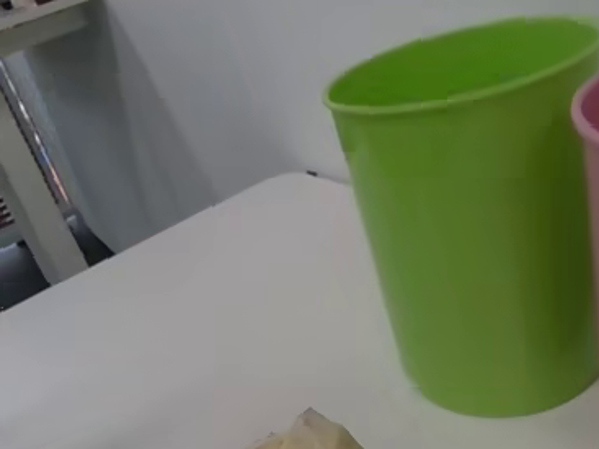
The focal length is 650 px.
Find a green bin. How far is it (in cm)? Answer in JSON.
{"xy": [469, 182], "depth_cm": 34.0}
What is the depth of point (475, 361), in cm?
41.0
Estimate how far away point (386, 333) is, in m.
0.546
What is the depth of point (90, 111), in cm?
195.6
